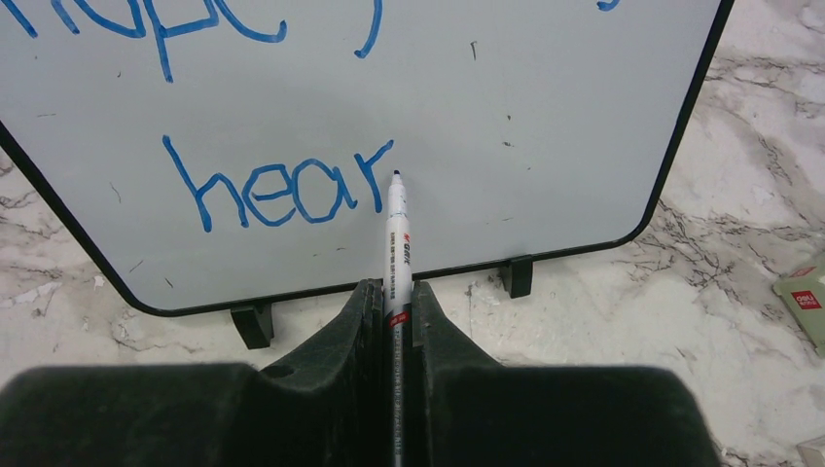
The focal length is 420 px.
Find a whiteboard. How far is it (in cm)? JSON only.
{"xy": [216, 121], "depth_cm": 17.2}
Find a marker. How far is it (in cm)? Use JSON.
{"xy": [396, 252], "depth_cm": 15.5}
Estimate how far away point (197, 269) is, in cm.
22.2
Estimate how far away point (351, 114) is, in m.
0.177
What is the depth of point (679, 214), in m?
0.295
